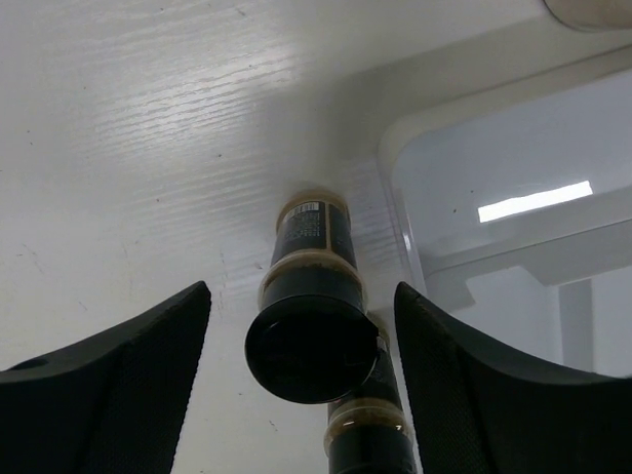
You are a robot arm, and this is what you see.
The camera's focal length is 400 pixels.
Query: Check which of pixel <564, 178> and pixel <465, 379> is farther from the camera.
Result: pixel <564, 178>
Query: Who's closer to the camera, pixel <314, 312> or pixel <578, 324>?
Result: pixel <314, 312>
Query: What's the camera depth reading for pixel <463, 244>? [centimetres]
Result: approximately 21.8 cm
Query: How far does the camera sit from pixel <561, 196>? [centimetres]
Result: approximately 20.6 cm
Query: Give an estimate of the distance between pixel <465, 379> and pixel <564, 178>. [centimetres]
Result: approximately 16.7 cm
Query: Taking 10 cm as the threshold, is pixel <125, 135> beyond it from the camera? Write 1 for yes and 0 for no.
Result: 1
Query: What is the distance between pixel <463, 244> and pixel <578, 324>, measured point to point? [centimetres]
Result: approximately 9.4 cm
